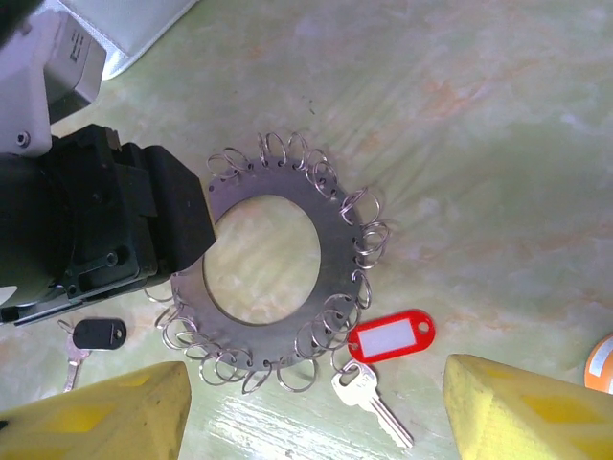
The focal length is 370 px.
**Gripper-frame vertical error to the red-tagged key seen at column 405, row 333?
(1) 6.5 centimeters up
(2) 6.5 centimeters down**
2

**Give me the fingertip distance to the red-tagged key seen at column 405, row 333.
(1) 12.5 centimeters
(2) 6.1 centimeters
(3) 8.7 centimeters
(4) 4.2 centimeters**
1

